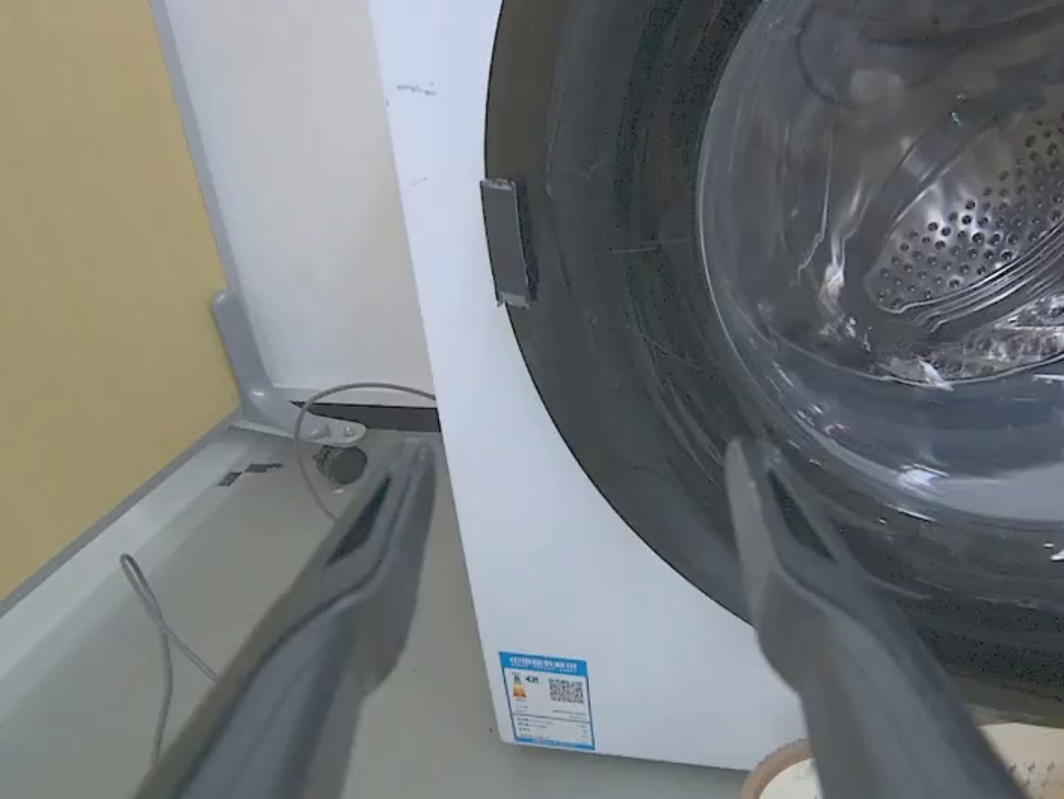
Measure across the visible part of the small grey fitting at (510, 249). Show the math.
True span ≈ 6.1 cm
Opposite edges: (501, 179), (518, 307)
Span in pixels = √((518 − 501)² + (307 − 179)²) = 129 px
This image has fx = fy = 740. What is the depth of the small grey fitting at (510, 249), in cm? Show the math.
Depth = focal length × true span ÷ span in pixels = 740 × 6.1 ÷ 129 = 35.0 cm
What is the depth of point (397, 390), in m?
1.13
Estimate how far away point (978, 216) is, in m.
0.39
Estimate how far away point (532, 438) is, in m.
0.46
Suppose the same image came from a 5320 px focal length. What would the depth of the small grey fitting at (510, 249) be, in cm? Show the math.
Depth = focal length × true span ÷ span in pixels = 5320 × 6.1 ÷ 129 = 251.6 cm
